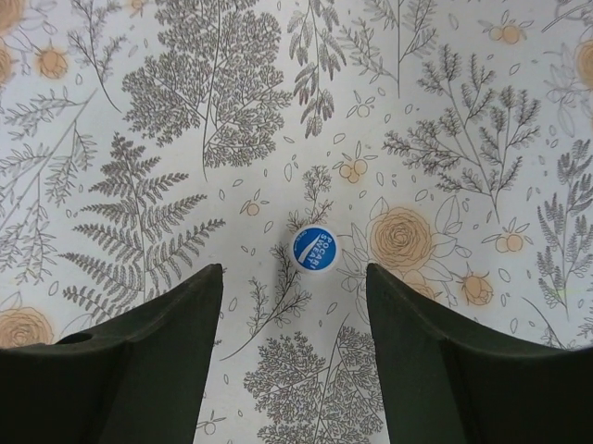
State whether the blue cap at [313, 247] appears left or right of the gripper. right
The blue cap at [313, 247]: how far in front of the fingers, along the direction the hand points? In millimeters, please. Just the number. 43
